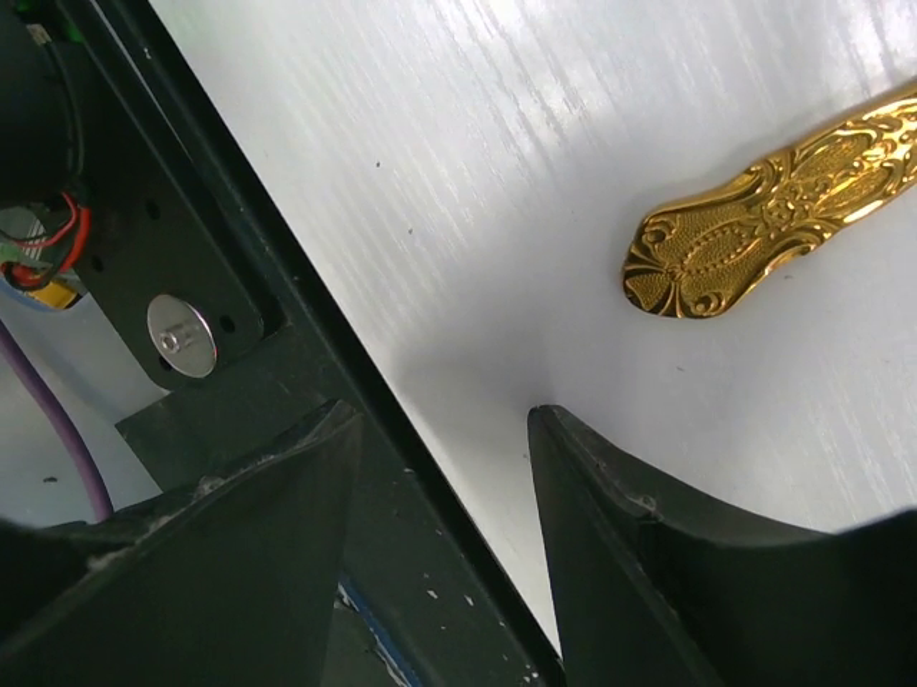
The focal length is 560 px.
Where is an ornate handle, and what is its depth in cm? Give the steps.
Location: (702, 251)
Endpoints: (756, 162), (802, 254)
Apparent size = sqrt((802 - 756)^2 + (254 - 162)^2) = 103 px
True size: about 2.0 cm
Depth = focal length * true size / apparent size = 560 * 2.0 / 103 = 10.9 cm
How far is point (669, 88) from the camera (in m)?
0.107
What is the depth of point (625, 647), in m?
0.072
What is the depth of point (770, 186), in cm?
10.5
